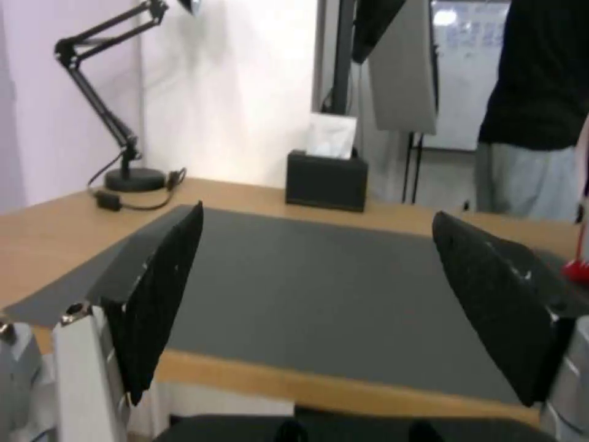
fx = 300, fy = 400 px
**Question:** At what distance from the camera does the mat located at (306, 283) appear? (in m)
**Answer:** 0.414

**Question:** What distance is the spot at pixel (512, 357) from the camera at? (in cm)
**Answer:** 8.6

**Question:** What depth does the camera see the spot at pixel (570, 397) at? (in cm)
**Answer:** 7.0

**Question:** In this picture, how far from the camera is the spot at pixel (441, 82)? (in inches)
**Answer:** 96.3

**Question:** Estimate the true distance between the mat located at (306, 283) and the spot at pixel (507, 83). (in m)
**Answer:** 1.245

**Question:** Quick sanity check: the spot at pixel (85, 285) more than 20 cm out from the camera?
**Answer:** yes

